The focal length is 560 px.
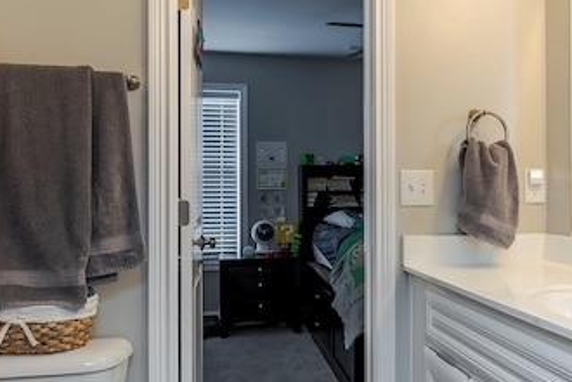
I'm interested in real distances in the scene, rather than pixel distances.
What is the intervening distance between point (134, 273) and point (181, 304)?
18 cm

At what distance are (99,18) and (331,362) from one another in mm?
2455

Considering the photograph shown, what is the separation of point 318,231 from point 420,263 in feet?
8.26

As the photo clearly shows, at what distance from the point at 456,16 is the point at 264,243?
321 centimetres

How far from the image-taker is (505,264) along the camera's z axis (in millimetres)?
1820

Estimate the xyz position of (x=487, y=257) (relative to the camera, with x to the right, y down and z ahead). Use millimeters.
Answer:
(690, 228, 1845)

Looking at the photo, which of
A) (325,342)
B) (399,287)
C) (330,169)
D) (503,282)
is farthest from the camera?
(330,169)

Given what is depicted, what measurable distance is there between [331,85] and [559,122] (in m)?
3.37

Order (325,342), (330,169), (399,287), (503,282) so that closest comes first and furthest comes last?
(503,282) < (399,287) < (325,342) < (330,169)

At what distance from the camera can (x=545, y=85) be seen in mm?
1928

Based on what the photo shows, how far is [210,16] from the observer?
13.1ft

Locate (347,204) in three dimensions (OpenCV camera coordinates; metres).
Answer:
(0.51, 0.11, 4.55)

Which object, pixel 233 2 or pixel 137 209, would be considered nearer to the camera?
pixel 137 209

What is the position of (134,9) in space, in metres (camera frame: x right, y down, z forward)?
(-0.44, -0.53, 1.72)

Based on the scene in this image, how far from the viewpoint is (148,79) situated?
1.70m

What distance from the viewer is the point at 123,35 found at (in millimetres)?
1714

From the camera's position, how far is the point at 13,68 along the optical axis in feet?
5.02

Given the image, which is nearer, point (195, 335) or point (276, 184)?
point (195, 335)

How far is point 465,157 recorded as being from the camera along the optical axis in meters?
1.79

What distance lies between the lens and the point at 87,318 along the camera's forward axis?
155 centimetres

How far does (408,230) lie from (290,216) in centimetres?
319

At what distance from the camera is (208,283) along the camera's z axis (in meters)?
4.70
